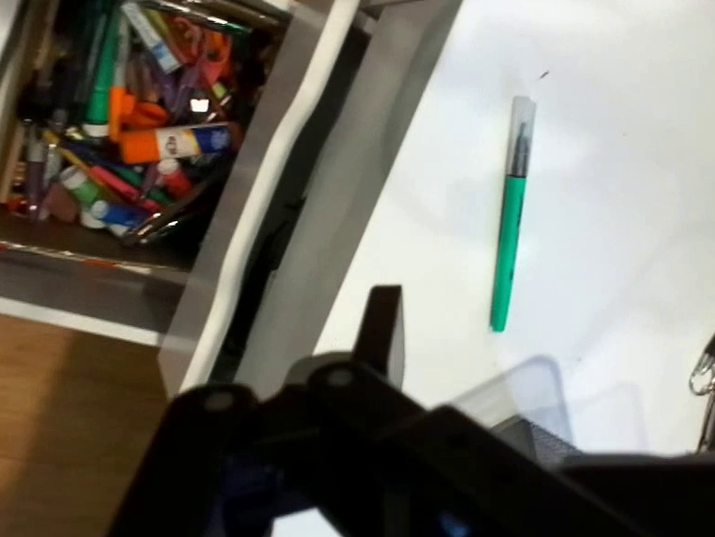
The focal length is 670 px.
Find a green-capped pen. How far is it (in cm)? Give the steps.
Position in the image: (521, 107)
Edges: (500, 330), (525, 97)
Size in the image = √((525 - 500)² + (330 - 97)²) = 234 px
Real size ≈ 13.6 cm
Depth = focal length · real size / size in the image = 670 · 13.6 / 234 = 38.9 cm
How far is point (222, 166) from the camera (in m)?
0.612
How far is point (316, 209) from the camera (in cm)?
46.7
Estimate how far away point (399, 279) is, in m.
0.368
